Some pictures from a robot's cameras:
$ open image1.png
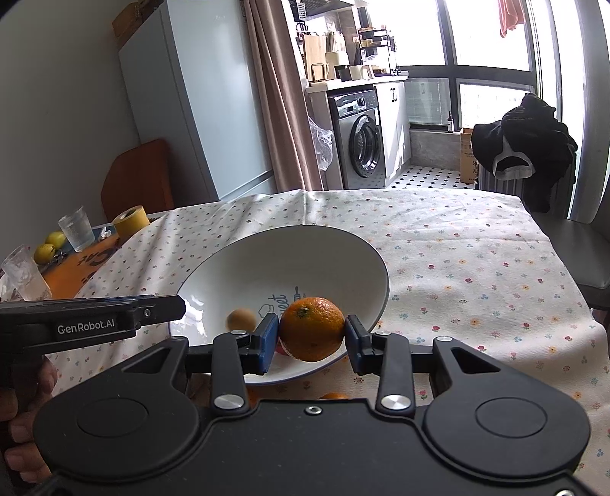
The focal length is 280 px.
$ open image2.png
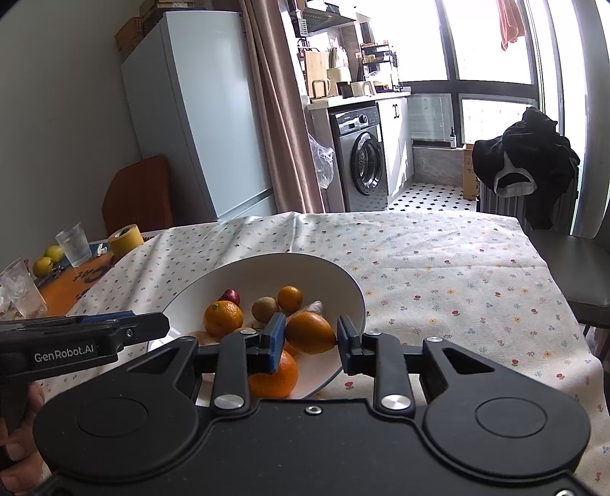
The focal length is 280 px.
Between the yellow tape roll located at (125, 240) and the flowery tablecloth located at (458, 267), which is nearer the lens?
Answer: The flowery tablecloth is closer to the camera.
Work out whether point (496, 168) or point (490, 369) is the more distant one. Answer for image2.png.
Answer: Probably point (496, 168).
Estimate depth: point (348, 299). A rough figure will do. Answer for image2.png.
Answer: It's roughly 25 centimeters from the lens.
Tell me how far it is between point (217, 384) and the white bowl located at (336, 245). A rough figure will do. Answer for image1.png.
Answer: Around 25 centimeters, point to point.
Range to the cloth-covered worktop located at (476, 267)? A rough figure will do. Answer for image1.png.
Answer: 27 centimeters from the camera.
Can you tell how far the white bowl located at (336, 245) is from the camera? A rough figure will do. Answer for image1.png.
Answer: It's 30 centimeters away.
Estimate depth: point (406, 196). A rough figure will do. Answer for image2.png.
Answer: Depth: 230 centimeters.
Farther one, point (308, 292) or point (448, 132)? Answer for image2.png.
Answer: Point (448, 132) is more distant.
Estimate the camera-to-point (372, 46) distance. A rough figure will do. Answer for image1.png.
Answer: Roughly 211 centimeters.
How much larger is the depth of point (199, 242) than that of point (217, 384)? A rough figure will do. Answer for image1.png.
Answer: Depth difference is 37 centimeters.
